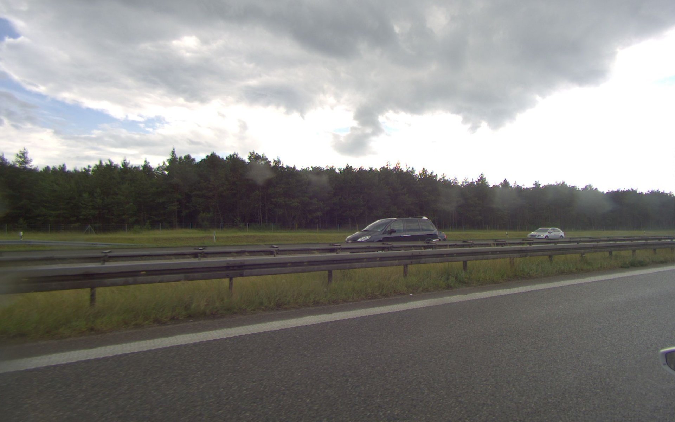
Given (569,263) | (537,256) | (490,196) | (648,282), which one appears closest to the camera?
(648,282)

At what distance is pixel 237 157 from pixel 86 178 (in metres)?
22.7

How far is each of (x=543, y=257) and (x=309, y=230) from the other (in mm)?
34540

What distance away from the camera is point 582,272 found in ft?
30.9

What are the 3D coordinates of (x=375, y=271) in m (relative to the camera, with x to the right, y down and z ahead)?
(0.87, 1.38, 8.51)

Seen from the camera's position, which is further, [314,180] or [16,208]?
[314,180]

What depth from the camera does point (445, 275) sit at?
8.24 meters

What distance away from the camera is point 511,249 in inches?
378

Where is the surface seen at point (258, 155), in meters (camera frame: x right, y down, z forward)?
(-12.16, -8.37, 51.59)

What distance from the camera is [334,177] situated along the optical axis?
58690 mm

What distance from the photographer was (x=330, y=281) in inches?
273

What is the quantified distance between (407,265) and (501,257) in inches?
121

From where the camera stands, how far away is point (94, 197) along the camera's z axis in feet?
142

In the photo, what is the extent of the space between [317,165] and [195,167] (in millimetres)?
20269

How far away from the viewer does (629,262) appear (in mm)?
11739

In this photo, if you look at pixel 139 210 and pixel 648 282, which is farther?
pixel 139 210

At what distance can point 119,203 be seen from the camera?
150 feet

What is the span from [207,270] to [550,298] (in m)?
6.24

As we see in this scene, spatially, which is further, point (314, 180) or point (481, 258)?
point (314, 180)

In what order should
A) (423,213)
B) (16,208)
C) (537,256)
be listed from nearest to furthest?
(537,256)
(16,208)
(423,213)

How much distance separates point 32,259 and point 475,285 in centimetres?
967

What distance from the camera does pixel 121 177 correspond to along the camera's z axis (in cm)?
4939

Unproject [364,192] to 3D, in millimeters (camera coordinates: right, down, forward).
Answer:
(4346, -3448, 60603)
